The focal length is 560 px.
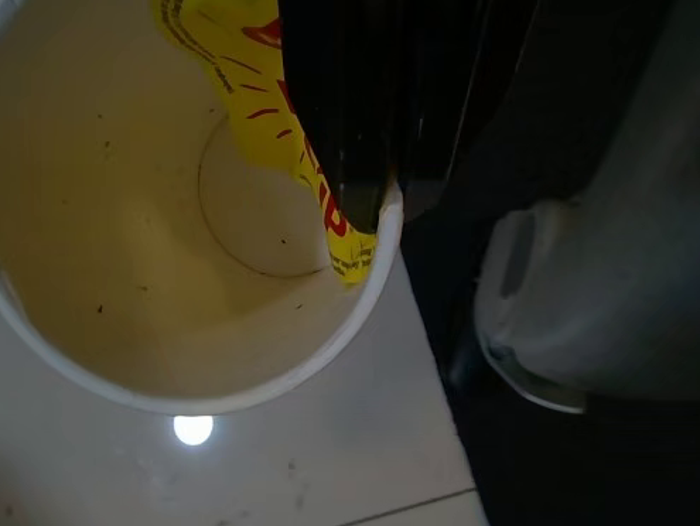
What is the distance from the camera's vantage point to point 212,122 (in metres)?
0.173

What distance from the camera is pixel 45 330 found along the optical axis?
10.2 centimetres

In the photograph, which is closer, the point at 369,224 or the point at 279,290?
the point at 369,224

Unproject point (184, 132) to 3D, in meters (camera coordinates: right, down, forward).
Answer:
(-0.049, -0.039, 0.167)

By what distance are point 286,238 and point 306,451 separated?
0.416 m

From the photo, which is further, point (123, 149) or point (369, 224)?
point (123, 149)

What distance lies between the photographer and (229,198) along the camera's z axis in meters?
0.180

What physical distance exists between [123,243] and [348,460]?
445mm

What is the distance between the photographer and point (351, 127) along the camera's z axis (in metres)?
0.071

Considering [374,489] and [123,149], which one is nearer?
[123,149]

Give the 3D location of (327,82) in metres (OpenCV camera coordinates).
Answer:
(-0.003, -0.021, 0.067)

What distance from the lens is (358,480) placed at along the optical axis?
0.540 meters

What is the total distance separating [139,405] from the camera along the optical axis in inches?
3.89

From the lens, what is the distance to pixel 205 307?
160 millimetres

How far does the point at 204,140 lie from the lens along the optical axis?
17.5cm

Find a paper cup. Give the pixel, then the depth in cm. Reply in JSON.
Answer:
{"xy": [122, 222], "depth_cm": 15.1}

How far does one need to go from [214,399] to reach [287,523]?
0.491 meters

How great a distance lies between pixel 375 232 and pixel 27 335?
6.5 cm
